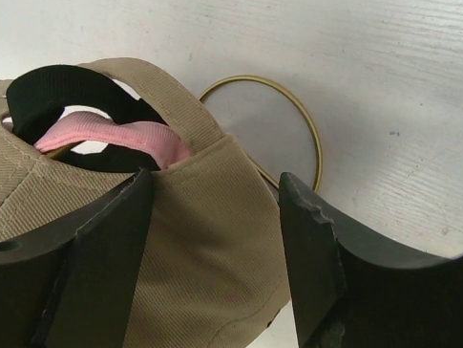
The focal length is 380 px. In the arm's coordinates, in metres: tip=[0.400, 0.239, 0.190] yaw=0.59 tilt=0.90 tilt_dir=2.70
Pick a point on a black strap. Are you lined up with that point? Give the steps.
Black strap: pixel (38, 96)
Going straight down, the gripper lands at: (215, 181)
Gap right in the image ≈ -0.045 m
Gap up in the image ≈ 0.034 m
Image right, in the arm's axes = (cos(yaw), sin(yaw)) = (cos(0.59), sin(0.59)) = (0.831, 0.556)
Image up, in the arm's axes = (-sin(yaw), cos(yaw)) = (-0.556, 0.831)
Move = gap right * image right + gap up * image up = -0.045 * (0.831, 0.556) + 0.034 * (-0.556, 0.831) = (-0.056, 0.003) m
New position = tip + move = (0.400, 0.239) + (-0.056, 0.003) = (0.344, 0.242) m
Distance to move = sqrt((-0.056)^2 + 0.003^2) = 0.056 m
Lined up (within 0.02 m)? 0.056 >= 0.02, so no
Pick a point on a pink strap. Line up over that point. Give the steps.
Pink strap: pixel (156, 139)
Going straight down, the gripper lands at: (215, 181)
Gap right in the image ≈ -0.013 m
Gap up in the image ≈ 0.018 m
Image right, in the arm's axes = (cos(yaw), sin(yaw)) = (cos(0.59), sin(0.59)) = (0.831, 0.556)
Image up, in the arm's axes = (-sin(yaw), cos(yaw)) = (-0.556, 0.831)
Move = gap right * image right + gap up * image up = -0.013 * (0.831, 0.556) + 0.018 * (-0.556, 0.831) = (-0.021, 0.008) m
New position = tip + move = (0.400, 0.239) + (-0.021, 0.008) = (0.379, 0.247) m
Distance to move = sqrt((-0.021)^2 + 0.008^2) = 0.022 m
Lined up before moving (within 0.02 m)? 0.022 >= 0.02, so no
